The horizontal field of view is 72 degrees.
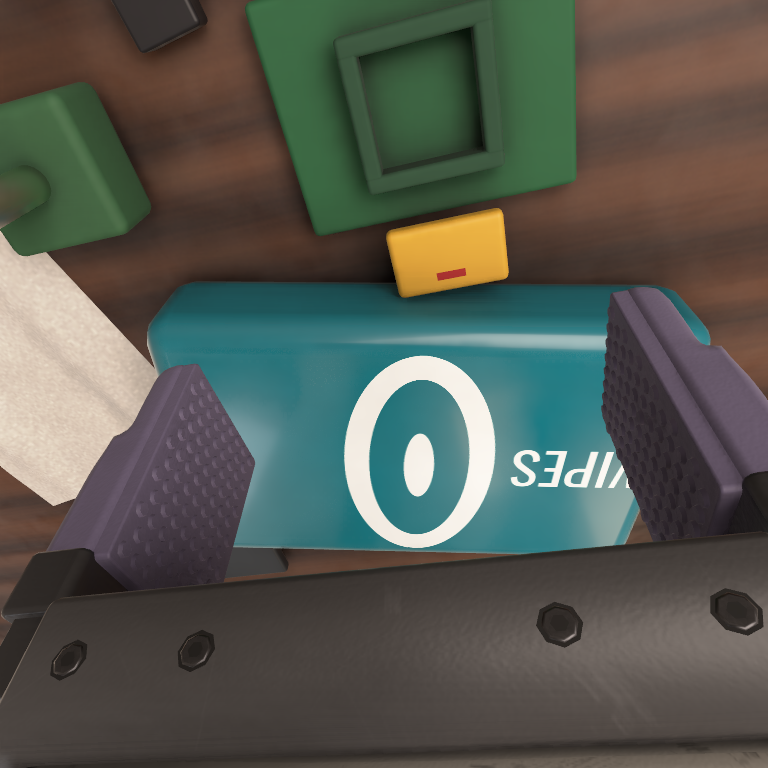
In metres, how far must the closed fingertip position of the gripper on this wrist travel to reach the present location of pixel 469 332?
0.126

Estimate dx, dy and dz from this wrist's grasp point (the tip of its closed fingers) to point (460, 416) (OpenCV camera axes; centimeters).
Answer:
(3.4, 1.6, 14.3)

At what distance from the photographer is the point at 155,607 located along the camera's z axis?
0.070m

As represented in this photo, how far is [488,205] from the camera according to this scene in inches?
10.52

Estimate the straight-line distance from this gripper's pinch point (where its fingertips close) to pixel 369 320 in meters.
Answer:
0.127

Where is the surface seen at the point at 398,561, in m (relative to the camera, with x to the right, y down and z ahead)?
(0.013, 0.153, 0.454)

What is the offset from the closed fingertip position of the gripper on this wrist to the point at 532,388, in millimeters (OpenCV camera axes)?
(68, 1, 130)

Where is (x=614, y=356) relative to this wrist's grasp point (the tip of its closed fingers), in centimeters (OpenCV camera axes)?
(4.5, -0.7, -1.7)

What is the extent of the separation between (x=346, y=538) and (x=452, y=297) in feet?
0.562

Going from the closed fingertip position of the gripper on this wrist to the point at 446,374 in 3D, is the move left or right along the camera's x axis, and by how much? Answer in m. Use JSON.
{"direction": "right", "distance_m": 0.025}

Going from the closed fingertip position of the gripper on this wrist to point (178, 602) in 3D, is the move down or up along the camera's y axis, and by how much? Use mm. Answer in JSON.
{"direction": "down", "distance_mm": 28}

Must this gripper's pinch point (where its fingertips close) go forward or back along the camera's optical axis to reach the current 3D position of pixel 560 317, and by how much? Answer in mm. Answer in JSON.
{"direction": "forward", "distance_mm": 121}

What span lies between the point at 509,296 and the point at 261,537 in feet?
0.712

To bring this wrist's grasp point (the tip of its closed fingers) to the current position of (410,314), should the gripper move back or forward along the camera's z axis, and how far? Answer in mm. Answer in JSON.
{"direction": "forward", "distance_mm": 124}

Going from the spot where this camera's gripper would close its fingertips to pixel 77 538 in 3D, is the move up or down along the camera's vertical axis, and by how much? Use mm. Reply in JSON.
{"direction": "down", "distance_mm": 25}

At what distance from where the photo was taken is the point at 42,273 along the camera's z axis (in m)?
0.296

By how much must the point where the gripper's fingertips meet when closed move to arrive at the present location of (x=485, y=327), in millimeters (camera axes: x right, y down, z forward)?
(43, -28, 118)

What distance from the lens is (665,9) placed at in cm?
21.6

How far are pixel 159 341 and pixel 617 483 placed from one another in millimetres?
259

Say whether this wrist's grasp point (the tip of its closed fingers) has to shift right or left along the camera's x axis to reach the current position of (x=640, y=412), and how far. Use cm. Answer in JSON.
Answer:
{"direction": "right", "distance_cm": 4.4}
